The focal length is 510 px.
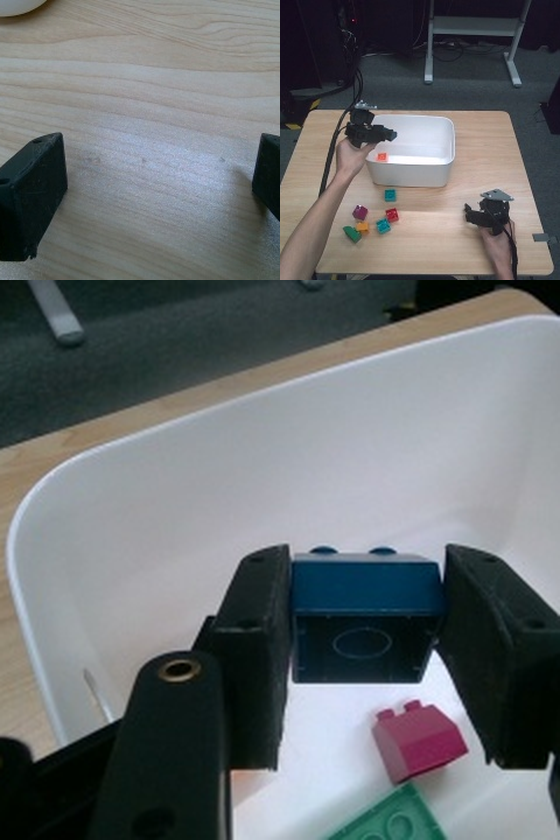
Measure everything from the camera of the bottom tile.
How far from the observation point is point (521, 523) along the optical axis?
303 mm

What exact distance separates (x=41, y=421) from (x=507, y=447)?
1186 millimetres

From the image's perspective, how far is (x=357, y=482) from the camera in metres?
0.258

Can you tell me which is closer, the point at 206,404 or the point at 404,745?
the point at 404,745

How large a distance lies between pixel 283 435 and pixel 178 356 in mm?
1287

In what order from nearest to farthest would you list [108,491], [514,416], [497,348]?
[108,491], [497,348], [514,416]

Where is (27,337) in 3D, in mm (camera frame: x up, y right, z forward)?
(582, -658, 1358)

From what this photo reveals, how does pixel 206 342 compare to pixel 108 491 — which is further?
pixel 206 342

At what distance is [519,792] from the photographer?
0.800ft

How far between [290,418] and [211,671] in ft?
0.485

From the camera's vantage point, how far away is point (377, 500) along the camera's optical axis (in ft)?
0.924

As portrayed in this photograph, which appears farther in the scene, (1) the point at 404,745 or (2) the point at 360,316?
(2) the point at 360,316

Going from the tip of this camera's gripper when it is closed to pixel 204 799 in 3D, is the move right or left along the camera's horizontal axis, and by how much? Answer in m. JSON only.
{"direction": "left", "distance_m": 0.026}

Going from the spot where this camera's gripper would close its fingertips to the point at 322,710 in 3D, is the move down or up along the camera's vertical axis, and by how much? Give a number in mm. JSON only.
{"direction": "down", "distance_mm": 73}

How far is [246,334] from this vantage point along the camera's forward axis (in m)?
1.431

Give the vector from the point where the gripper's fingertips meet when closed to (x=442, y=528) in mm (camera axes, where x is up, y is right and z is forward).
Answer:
(27, 88, 215)

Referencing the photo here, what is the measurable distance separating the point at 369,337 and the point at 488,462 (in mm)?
214

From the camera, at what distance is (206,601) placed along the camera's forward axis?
0.269 meters

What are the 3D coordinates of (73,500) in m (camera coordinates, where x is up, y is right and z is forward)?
(0.019, -0.066, 0.167)

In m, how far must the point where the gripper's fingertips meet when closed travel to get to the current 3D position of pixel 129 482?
0.104

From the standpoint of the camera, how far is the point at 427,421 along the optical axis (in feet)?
0.812

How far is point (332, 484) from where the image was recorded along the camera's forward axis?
24.8 cm

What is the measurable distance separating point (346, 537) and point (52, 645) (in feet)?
0.615

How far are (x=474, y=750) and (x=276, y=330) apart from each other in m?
1.423

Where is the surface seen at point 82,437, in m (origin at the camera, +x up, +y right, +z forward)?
(0.085, -0.137, 0.361)

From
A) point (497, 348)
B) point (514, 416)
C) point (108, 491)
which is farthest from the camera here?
point (514, 416)

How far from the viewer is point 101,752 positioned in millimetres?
66
